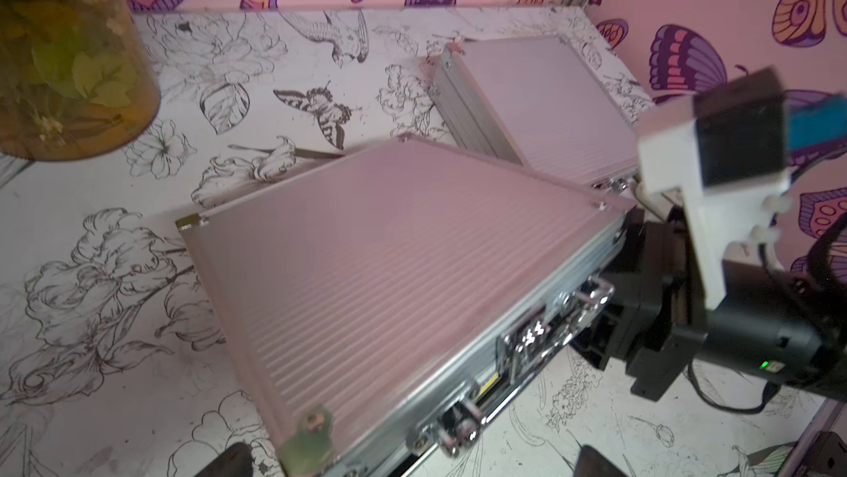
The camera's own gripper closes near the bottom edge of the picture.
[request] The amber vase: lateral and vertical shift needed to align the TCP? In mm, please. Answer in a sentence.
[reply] The lateral and vertical move bringing the gripper in line with the amber vase is 261 mm to the left and 102 mm up.
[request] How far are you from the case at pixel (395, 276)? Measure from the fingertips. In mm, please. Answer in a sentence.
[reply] The Euclidean distance from the gripper fingertips to the case at pixel (395, 276) is 85 mm.
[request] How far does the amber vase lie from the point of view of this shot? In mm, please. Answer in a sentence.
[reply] Seen from the camera, the amber vase lies at a depth of 239 mm.
